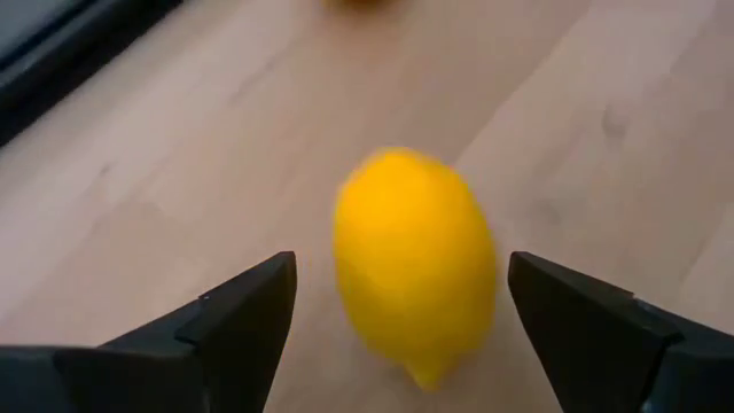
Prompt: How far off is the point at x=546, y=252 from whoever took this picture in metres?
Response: 0.136 metres

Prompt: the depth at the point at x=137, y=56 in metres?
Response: 0.171 metres

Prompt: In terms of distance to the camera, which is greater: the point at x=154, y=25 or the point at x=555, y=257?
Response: The point at x=154, y=25

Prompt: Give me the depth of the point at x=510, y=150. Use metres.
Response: 0.149 metres

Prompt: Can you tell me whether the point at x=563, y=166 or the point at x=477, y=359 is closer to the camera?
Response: The point at x=477, y=359

